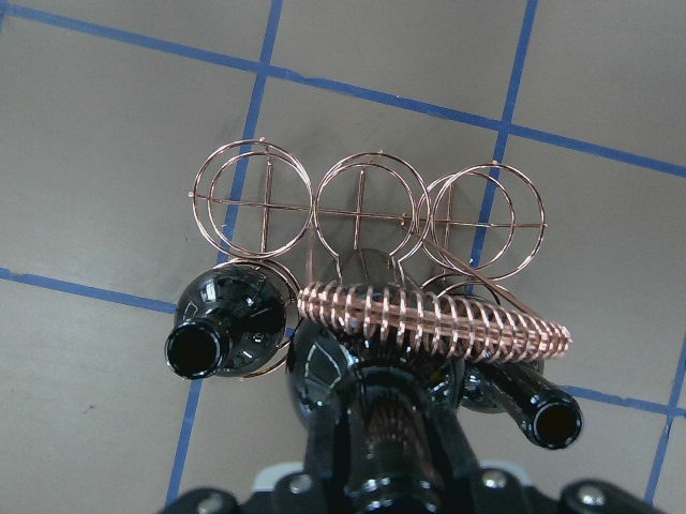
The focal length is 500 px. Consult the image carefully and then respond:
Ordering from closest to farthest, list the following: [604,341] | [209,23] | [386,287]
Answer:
1. [386,287]
2. [209,23]
3. [604,341]

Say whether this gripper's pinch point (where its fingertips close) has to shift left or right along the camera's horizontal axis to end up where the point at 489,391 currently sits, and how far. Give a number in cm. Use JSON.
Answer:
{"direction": "right", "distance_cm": 7.3}

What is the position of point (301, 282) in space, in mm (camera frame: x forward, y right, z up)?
(472, -46, -27)

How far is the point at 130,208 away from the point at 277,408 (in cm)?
23.5

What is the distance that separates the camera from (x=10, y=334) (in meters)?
0.462

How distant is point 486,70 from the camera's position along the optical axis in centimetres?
46.8

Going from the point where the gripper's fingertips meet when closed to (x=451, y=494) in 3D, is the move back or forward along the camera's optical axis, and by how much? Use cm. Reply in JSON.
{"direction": "back", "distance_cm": 3.9}

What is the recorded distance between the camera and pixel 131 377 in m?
0.470

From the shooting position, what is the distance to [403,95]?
0.465 m

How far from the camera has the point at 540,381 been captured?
0.252 m

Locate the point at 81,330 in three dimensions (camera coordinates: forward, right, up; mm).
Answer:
(465, -251, -72)

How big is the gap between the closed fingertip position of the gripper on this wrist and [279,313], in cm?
16.7

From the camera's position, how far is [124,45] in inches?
17.69

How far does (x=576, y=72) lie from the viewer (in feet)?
1.550

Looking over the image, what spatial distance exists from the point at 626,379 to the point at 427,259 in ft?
0.783

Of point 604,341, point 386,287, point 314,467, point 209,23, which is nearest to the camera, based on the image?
point 314,467

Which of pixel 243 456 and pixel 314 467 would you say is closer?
pixel 314 467

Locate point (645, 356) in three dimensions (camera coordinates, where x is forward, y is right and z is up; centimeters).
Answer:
(49.6, 29.8, -10.3)

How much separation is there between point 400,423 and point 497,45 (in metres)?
0.432

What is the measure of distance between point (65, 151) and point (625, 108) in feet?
1.737

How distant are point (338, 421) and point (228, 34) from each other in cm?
41.3

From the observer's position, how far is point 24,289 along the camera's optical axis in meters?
0.459

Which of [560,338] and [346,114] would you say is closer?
[560,338]

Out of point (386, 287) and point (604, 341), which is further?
point (604, 341)

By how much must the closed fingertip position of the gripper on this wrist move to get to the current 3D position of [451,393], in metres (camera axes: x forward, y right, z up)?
(0.025, 0.027, 0.008)

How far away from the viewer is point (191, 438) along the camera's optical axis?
0.477m

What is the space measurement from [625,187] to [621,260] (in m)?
0.072
